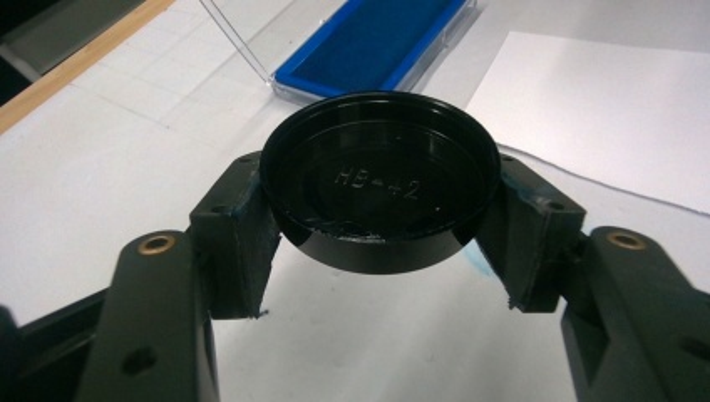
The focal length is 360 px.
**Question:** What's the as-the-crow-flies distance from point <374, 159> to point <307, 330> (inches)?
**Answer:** 3.9 in

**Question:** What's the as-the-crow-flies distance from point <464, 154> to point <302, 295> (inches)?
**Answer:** 4.3 in

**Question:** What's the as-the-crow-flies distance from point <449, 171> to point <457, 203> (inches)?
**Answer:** 0.4 in

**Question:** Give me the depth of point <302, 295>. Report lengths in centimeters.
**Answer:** 17.0 cm

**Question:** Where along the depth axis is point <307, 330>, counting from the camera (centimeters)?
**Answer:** 16.0 cm

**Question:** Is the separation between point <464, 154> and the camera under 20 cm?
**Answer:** yes

